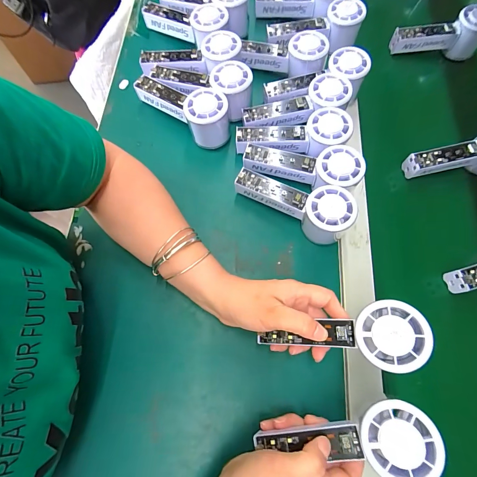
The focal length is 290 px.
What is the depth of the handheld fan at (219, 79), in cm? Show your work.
Opposite edges: (151, 70), (241, 119)
Actual span: about 14.9 cm
Span in the image = sqrt((241 - 151)^2 + (119 - 70)^2) = 102 px
Depth = focal length * actual span / span in the image = 290 * 14.9 / 102 = 42.4 cm
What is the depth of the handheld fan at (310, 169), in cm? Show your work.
Opposite edges: (243, 165), (366, 168)
Actual span: about 16.2 cm
Span in the image = sqrt((366 - 243)^2 + (168 - 165)^2) = 123 px
Depth = focal length * actual span / span in the image = 290 * 16.2 / 123 = 38.2 cm
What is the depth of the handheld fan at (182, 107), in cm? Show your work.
Opposite edges: (141, 76), (226, 143)
Actual span: about 15.2 cm
Span in the image = sqrt((226 - 141)^2 + (143 - 76)^2) = 108 px
Depth = focal length * actual span / span in the image = 290 * 15.2 / 108 = 40.8 cm
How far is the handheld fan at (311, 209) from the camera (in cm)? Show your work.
Opposite edges: (235, 191), (357, 214)
Actual span: about 15.8 cm
Span in the image = sqrt((357 - 235)^2 + (214 - 191)^2) = 124 px
Depth = focal length * actual span / span in the image = 290 * 15.8 / 124 = 37.0 cm
